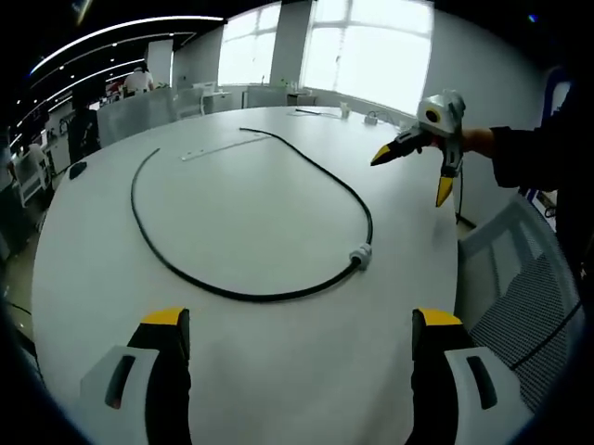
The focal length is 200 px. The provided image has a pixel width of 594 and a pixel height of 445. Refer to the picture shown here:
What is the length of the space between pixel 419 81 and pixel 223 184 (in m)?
2.490

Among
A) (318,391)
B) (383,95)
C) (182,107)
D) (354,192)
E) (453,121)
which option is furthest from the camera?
(182,107)

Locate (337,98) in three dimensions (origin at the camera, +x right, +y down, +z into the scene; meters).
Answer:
(0.506, -1.715, 2.243)

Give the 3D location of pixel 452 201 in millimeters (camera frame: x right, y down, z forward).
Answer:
(435, -66, 435)

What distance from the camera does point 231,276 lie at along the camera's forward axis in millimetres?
192

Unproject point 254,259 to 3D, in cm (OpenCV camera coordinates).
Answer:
(-5.1, 3.9, 21.5)

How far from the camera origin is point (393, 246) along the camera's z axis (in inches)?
10.30

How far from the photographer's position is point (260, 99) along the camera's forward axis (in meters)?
2.313

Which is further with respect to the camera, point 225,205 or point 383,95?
point 383,95

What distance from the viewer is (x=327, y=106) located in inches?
93.60

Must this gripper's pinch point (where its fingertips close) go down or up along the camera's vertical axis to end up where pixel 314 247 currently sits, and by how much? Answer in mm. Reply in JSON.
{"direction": "up", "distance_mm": 31}

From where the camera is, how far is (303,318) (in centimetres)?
16.8

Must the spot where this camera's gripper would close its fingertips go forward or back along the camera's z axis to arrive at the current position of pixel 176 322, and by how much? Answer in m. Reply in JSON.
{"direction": "back", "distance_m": 0.041}

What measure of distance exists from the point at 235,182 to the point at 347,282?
10.10 inches

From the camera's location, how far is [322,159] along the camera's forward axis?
472 mm

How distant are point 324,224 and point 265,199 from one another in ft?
0.333

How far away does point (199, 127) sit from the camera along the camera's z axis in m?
0.647

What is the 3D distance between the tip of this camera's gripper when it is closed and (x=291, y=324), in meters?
0.057

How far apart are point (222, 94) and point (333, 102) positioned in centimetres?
195.4

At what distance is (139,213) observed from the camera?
9.38 inches

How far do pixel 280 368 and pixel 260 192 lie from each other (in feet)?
0.862

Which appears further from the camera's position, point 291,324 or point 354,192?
point 354,192

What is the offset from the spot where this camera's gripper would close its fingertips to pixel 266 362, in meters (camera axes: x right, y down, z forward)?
(-0.031, 0.055, 0.016)

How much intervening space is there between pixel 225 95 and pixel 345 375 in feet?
12.488

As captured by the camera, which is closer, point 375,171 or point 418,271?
point 418,271

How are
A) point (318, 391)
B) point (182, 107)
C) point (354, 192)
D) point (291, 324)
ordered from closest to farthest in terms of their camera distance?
point (318, 391) → point (291, 324) → point (354, 192) → point (182, 107)

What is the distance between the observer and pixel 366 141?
738mm
